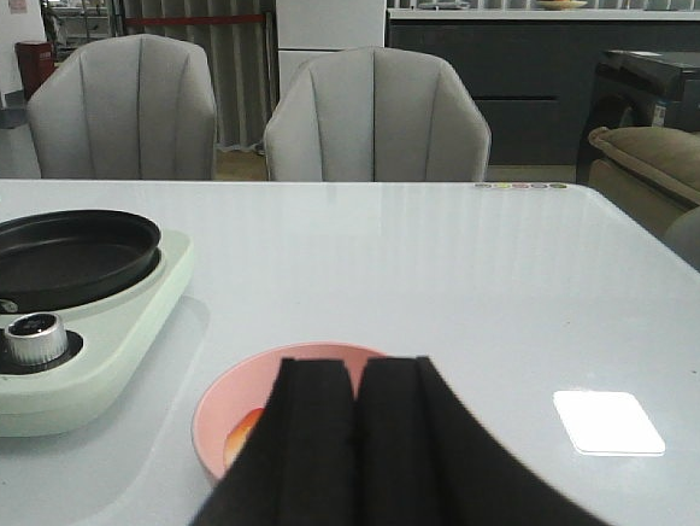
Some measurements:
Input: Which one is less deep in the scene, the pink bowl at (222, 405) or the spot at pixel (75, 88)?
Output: The pink bowl at (222, 405)
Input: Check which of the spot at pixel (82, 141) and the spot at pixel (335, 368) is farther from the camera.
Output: The spot at pixel (82, 141)
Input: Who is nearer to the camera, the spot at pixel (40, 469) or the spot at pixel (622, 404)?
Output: The spot at pixel (40, 469)
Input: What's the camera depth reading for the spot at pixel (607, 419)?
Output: 42.0 cm
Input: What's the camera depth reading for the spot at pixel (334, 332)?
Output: 52.0 cm
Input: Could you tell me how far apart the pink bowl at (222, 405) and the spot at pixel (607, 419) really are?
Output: 26.4 cm
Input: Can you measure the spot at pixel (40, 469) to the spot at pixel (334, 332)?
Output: 24.1 cm
